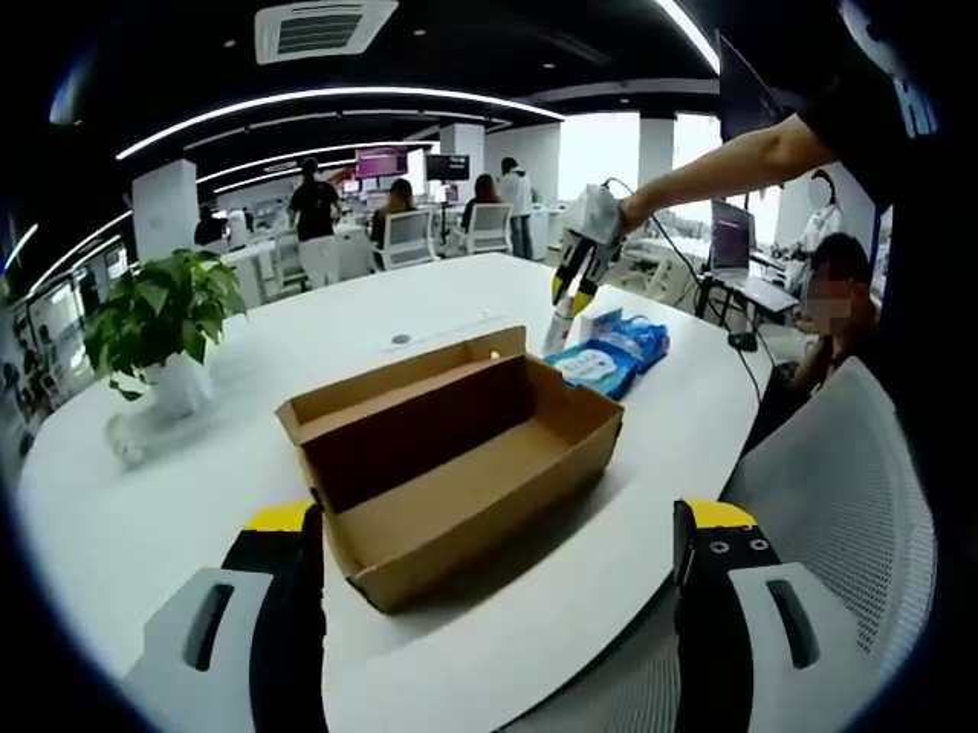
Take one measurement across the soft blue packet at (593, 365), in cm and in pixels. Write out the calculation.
True size ≈ 11.8 cm
Endpoints: (563, 352), (631, 381)
Size in the image = sqrt((631 - 563)^2 + (381 - 352)^2) = 74 px
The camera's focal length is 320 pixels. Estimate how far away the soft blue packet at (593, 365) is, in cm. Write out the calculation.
Depth = focal length * true size / size in the image = 320 * 11.8 / 74 = 51.0 cm
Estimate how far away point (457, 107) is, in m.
4.549
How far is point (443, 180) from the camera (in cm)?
354.6
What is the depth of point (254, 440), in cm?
36.4
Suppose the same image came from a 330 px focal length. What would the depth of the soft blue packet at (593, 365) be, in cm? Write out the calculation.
Depth = focal length * true size / size in the image = 330 * 11.8 / 74 = 52.6 cm
